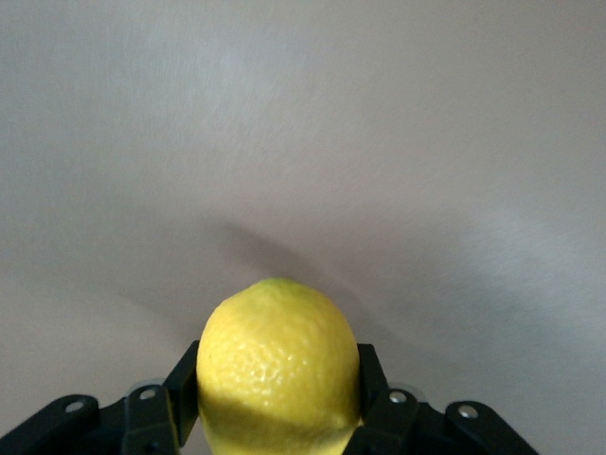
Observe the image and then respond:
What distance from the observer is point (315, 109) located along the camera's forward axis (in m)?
0.178

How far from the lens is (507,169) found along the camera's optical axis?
18.1 cm

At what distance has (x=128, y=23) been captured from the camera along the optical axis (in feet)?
0.567

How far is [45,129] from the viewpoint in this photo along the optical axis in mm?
181

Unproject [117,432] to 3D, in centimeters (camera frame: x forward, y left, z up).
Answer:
(10.3, 5.3, -5.7)

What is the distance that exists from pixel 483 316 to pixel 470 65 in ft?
0.413

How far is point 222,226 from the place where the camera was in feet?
0.613

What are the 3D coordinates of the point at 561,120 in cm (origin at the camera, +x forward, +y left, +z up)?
(17.7, -12.5, 5.4)

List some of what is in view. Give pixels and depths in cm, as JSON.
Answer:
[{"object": "lemon", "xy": [276, 364], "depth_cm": 11.8}]

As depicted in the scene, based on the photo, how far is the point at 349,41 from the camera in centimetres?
17.3

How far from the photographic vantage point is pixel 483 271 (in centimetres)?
18.9

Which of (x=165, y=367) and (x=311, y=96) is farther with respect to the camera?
(x=165, y=367)

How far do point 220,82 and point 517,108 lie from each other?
144mm

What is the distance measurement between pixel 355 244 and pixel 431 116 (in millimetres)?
72

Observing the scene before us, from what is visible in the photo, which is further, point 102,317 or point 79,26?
point 102,317

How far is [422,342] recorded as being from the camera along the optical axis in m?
0.195

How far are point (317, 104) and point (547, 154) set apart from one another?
11.6 centimetres
